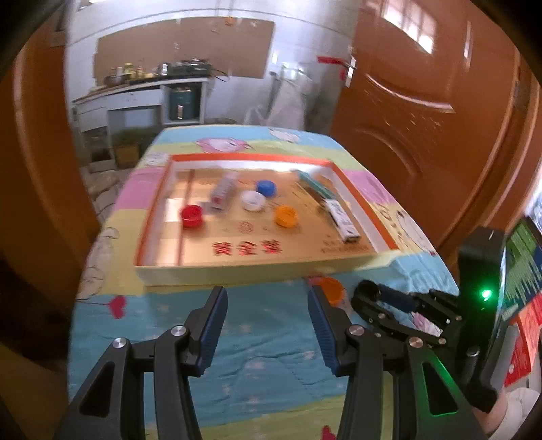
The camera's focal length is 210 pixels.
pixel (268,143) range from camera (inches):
18.5
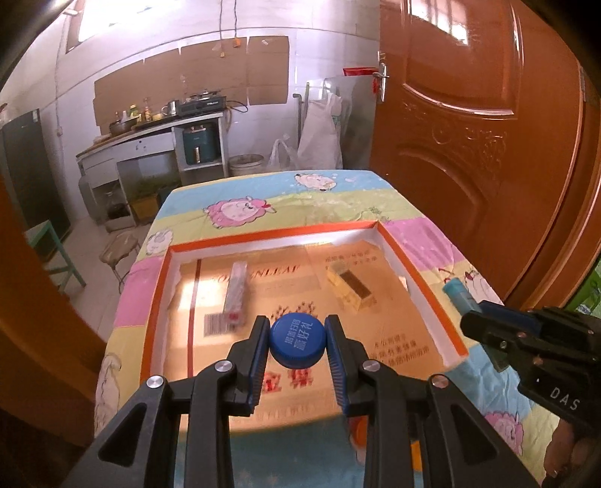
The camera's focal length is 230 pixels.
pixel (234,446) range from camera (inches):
5.5
